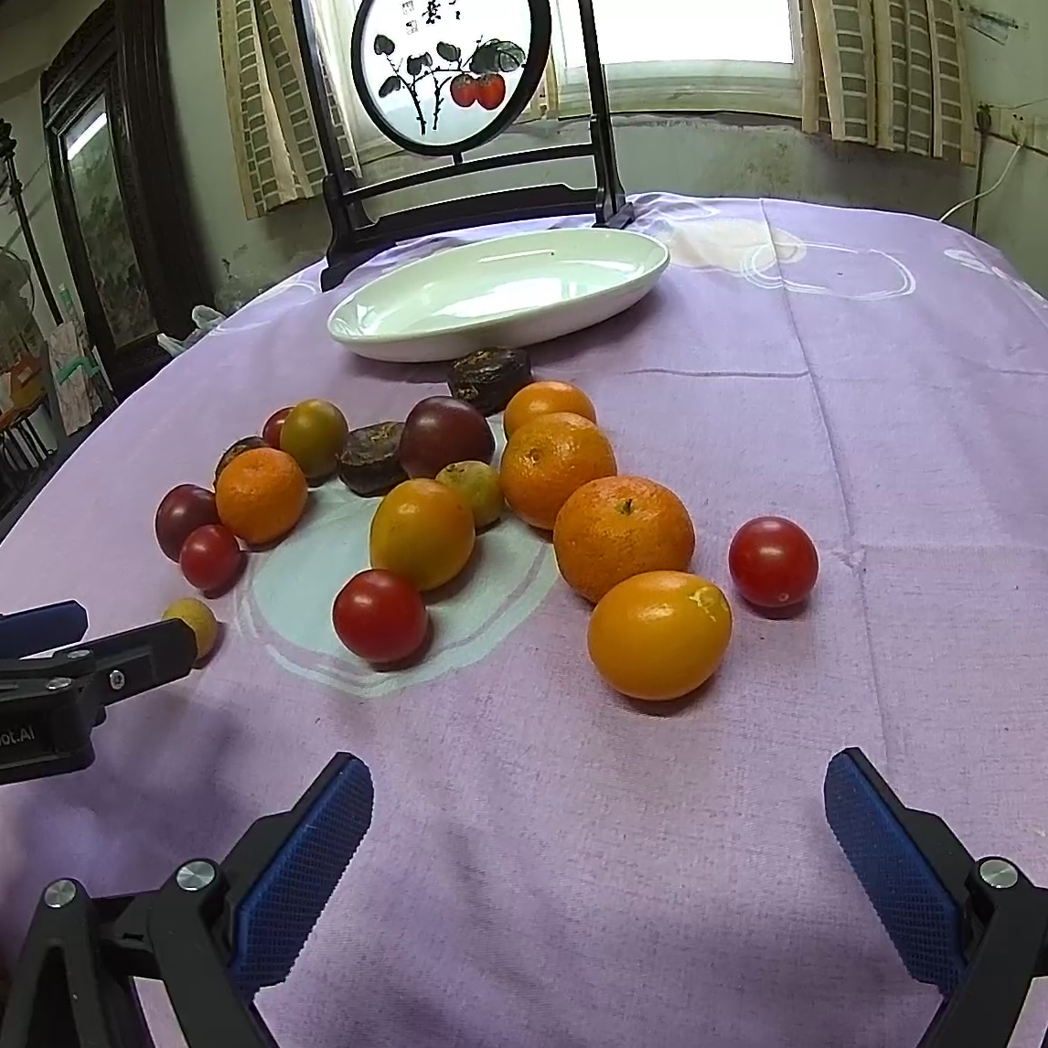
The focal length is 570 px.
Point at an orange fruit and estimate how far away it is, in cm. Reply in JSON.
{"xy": [621, 525], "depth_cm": 16.6}
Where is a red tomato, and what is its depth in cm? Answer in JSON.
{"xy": [773, 558], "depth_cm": 16.5}
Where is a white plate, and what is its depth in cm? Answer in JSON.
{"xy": [514, 290], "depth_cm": 40.4}
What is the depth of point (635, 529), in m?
0.17
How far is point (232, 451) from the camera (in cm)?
24.9
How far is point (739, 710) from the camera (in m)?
0.15
